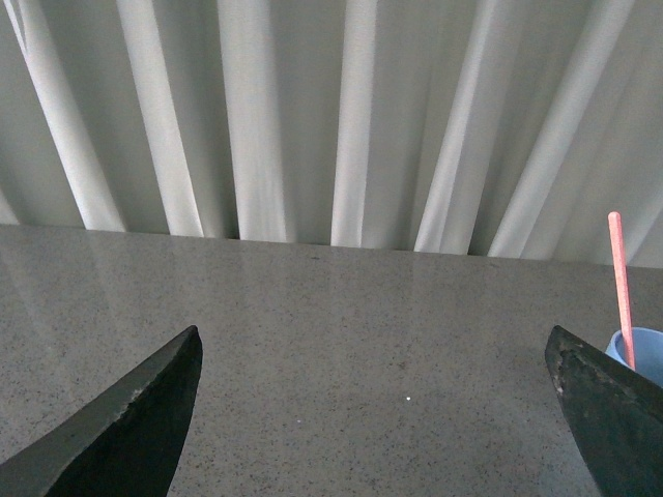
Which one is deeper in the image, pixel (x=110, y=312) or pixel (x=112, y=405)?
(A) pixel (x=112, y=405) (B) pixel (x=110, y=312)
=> (B)
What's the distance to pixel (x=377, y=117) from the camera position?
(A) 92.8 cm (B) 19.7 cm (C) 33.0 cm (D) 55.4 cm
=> (D)
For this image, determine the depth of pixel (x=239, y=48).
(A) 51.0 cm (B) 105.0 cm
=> (A)
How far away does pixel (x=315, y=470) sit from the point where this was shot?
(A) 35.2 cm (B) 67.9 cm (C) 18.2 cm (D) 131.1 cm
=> (A)
